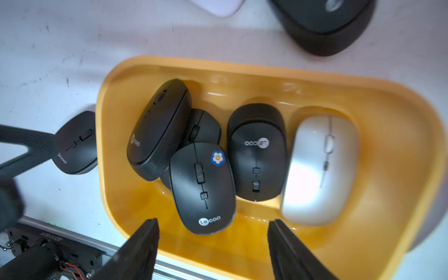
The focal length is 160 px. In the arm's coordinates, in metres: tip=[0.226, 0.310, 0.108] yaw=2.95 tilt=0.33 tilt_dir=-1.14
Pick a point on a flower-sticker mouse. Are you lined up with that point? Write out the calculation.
Flower-sticker mouse: pixel (202, 187)
Where the gripper would land: (229, 187)
Offset right in the image ≈ -0.024 m
Offset up in the image ≈ -0.001 m
Image right, in the arm's axes = (cos(yaw), sin(yaw)) = (cos(2.95), sin(2.95)) = (-0.982, 0.190)
Image up, in the arm's axes = (-sin(yaw), cos(yaw)) = (-0.190, -0.982)
Move = offset right · image right + offset up · image up = -0.024 · (-0.982, 0.190) + (-0.001) · (-0.190, -0.982) = (0.024, -0.004) m
Goal = tip + move = (0.226, 0.310) + (0.024, -0.004) = (0.250, 0.306) m
Length of the move = √(0.024² + (-0.004)²) = 0.024 m
Lined up (within 0.02 m)? 0.024 ≥ 0.02, so no
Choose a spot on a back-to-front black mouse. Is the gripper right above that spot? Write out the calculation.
Back-to-front black mouse: pixel (257, 153)
Where the gripper would land: (229, 187)
Offset right in the image ≈ 0.023 m
Offset up in the image ≈ 0.028 m
Image right, in the arm's axes = (cos(yaw), sin(yaw)) = (cos(2.95), sin(2.95)) = (-0.982, 0.190)
Image up, in the arm's axes = (-sin(yaw), cos(yaw)) = (-0.190, -0.982)
Move = offset right · image right + offset up · image up = 0.023 · (-0.982, 0.190) + 0.028 · (-0.190, -0.982) = (-0.028, -0.023) m
Goal = tip + move = (0.226, 0.310) + (-0.028, -0.023) = (0.198, 0.287) m
Length of the move = √((-0.028)² + (-0.023)²) = 0.036 m
Lined up (within 0.02 m)? 0.036 ≥ 0.02, so no
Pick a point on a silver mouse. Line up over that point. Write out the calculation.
Silver mouse: pixel (320, 169)
Where the gripper would land: (229, 187)
Offset right in the image ≈ 0.082 m
Offset up in the image ≈ 0.015 m
Image right, in the arm's axes = (cos(yaw), sin(yaw)) = (cos(2.95), sin(2.95)) = (-0.982, 0.190)
Image up, in the arm's axes = (-sin(yaw), cos(yaw)) = (-0.190, -0.982)
Move = offset right · image right + offset up · image up = 0.082 · (-0.982, 0.190) + 0.015 · (-0.190, -0.982) = (-0.083, 0.001) m
Goal = tip + move = (0.226, 0.310) + (-0.083, 0.001) = (0.143, 0.311) m
Length of the move = √((-0.083)² + 0.001²) = 0.083 m
Lined up already (within 0.02 m)? 0.083 ≥ 0.02, so no
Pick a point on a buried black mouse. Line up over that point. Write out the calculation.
Buried black mouse: pixel (203, 126)
Where the gripper would land: (229, 187)
Offset right in the image ≈ -0.031 m
Offset up in the image ≈ 0.049 m
Image right, in the arm's axes = (cos(yaw), sin(yaw)) = (cos(2.95), sin(2.95)) = (-0.982, 0.190)
Image up, in the arm's axes = (-sin(yaw), cos(yaw)) = (-0.190, -0.982)
Move = offset right · image right + offset up · image up = -0.031 · (-0.982, 0.190) + 0.049 · (-0.190, -0.982) = (0.021, -0.054) m
Goal = tip + move = (0.226, 0.310) + (0.021, -0.054) = (0.247, 0.256) m
Length of the move = √(0.021² + (-0.054)²) = 0.058 m
Lined up already (within 0.02 m)? 0.058 ≥ 0.02, so no
